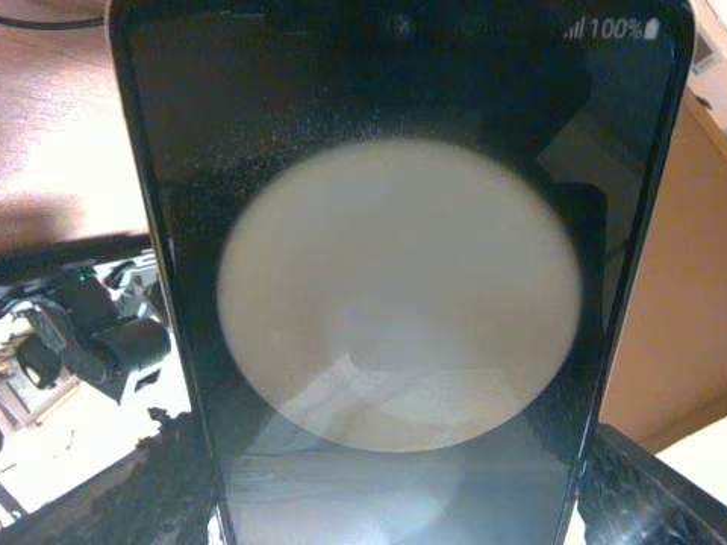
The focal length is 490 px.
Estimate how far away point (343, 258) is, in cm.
7.5
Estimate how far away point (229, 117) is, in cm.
6.7
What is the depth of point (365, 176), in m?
0.070
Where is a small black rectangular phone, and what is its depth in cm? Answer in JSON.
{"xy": [399, 149], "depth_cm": 6.8}
